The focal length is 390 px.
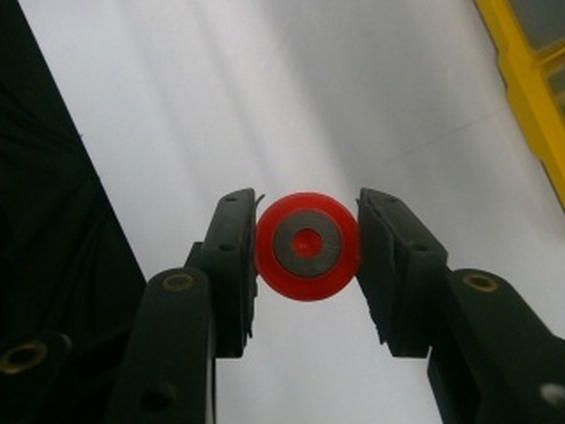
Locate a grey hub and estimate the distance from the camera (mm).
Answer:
[308,246], 96 mm

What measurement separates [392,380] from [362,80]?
0.238 m

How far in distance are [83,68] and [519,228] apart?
1.202 feet

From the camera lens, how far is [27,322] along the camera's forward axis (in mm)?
368

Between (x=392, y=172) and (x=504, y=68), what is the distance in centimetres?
10.9

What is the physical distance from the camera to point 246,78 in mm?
301

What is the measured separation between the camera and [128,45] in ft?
0.992

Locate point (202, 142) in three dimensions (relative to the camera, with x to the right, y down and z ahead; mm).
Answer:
(-64, -55, 303)

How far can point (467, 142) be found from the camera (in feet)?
0.979

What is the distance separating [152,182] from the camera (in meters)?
0.305

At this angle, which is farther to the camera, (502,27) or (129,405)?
(502,27)

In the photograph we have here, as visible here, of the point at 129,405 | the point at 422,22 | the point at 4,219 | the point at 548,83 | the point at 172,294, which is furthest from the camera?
the point at 4,219

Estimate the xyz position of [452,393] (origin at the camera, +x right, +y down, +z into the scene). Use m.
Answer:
(0.028, 0.030, 0.064)

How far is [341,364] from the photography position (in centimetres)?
30.6

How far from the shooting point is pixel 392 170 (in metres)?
0.301

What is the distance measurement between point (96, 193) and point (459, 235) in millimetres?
340

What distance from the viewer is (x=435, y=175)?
300 millimetres
